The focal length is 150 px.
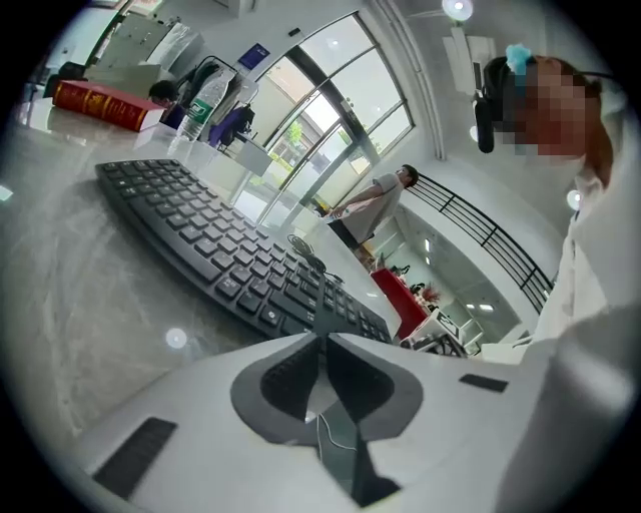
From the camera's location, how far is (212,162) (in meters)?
0.293

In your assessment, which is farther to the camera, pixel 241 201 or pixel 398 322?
pixel 398 322

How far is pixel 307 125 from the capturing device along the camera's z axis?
8.225ft

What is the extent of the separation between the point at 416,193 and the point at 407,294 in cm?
398.2

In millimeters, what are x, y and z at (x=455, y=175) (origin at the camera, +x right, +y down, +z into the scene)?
(3807, -2309, 3216)

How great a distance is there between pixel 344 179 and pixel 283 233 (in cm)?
399.6

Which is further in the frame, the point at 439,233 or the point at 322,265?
the point at 439,233

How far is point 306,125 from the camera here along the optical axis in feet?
8.186

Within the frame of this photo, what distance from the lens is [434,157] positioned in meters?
3.696

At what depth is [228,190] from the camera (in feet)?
0.825

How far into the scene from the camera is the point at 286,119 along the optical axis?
2.253 metres

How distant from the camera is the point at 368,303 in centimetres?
35.5

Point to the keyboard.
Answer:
[221,262]

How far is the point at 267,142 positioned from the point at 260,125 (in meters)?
0.352

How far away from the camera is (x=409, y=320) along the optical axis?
1.158 m

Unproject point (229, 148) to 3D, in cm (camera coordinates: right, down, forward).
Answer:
(-152.1, -173.7, 190.8)

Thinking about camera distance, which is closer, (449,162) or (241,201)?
(241,201)

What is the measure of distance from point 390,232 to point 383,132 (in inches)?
143.46
